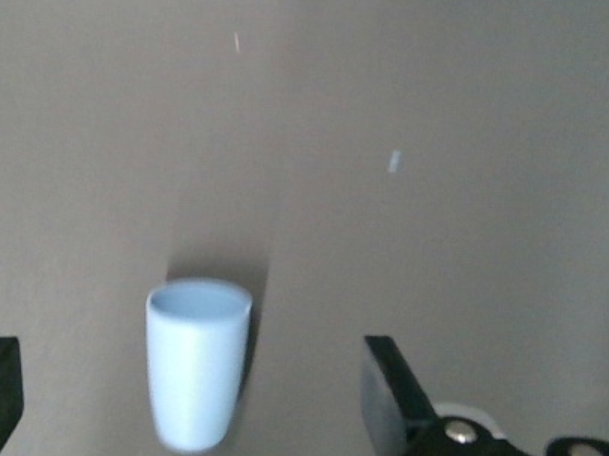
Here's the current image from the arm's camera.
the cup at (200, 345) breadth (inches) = 3
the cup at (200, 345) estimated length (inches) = 5
